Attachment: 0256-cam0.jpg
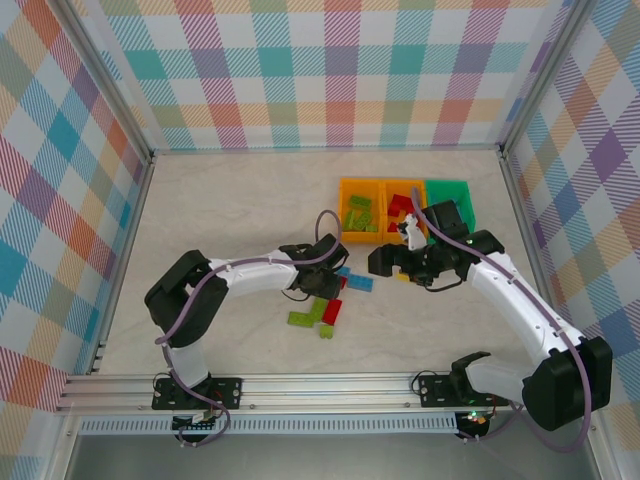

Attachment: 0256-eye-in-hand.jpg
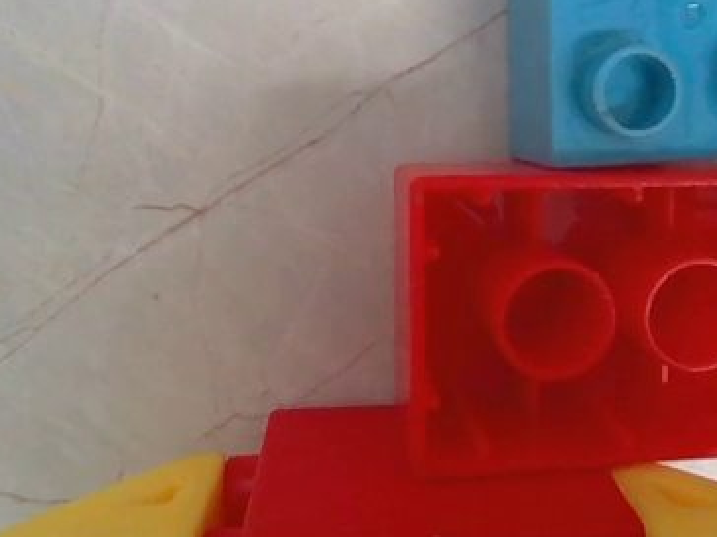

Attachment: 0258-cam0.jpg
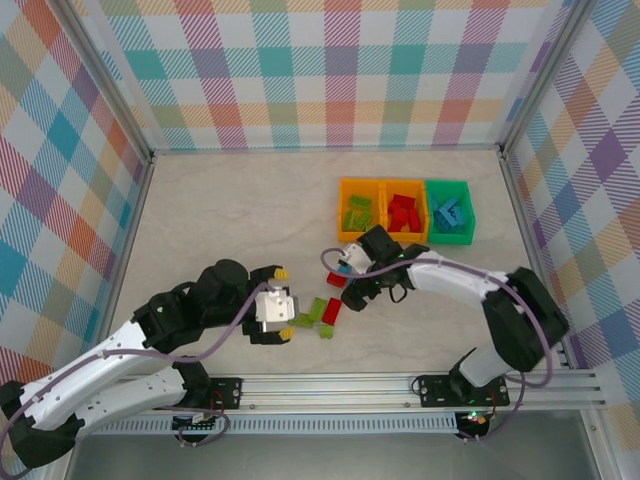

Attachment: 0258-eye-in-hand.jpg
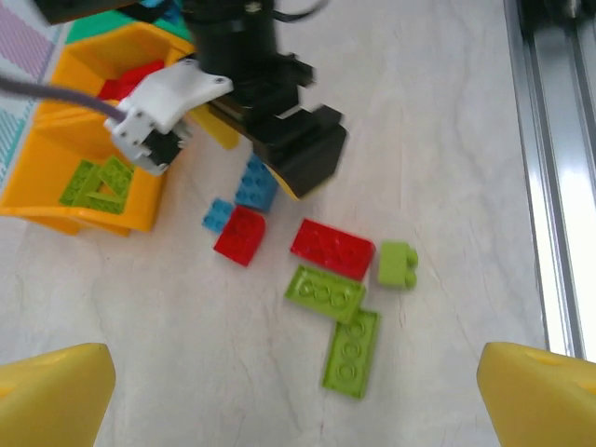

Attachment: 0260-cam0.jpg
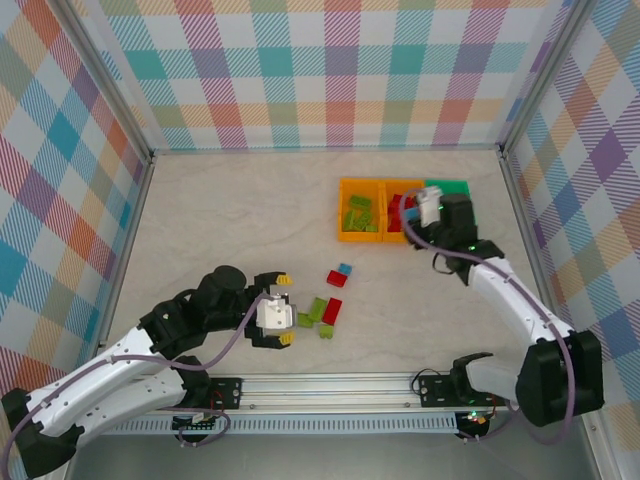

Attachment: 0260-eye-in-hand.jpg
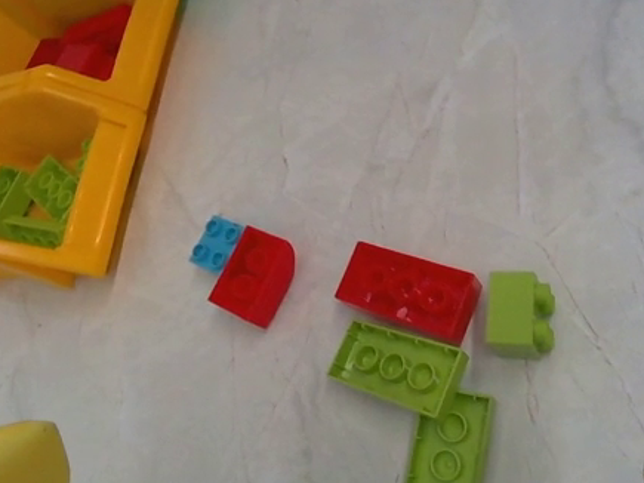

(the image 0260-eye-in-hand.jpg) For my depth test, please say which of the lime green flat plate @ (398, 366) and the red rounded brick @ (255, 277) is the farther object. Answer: red rounded brick
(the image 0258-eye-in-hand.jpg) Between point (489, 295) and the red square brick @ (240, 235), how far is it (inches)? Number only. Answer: 8.2
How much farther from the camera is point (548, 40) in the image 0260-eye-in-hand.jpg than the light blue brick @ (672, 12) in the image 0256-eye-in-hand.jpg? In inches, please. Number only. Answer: 9.4
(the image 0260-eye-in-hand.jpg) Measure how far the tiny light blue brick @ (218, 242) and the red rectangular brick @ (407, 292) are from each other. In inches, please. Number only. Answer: 4.9
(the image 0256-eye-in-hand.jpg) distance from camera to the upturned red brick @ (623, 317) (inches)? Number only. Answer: 3.2
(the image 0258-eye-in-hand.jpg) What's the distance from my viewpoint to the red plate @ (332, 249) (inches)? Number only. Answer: 11.7
